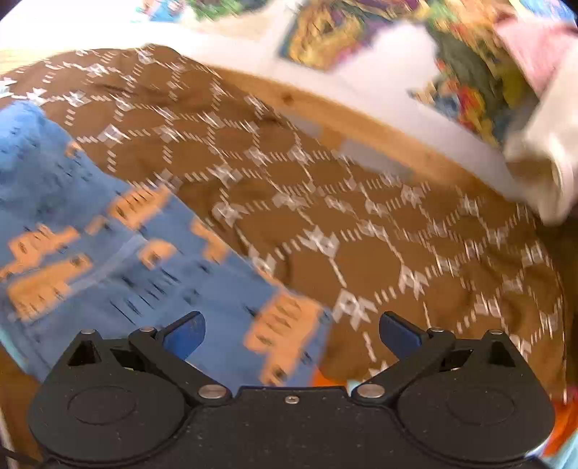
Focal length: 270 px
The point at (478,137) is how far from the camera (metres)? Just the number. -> 0.430
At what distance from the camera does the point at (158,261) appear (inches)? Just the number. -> 7.7
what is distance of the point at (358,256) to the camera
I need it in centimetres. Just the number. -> 24.6
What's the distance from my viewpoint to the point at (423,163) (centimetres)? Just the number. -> 42.7
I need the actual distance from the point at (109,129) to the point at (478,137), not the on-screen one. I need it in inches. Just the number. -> 25.0
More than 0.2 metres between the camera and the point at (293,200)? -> Yes.
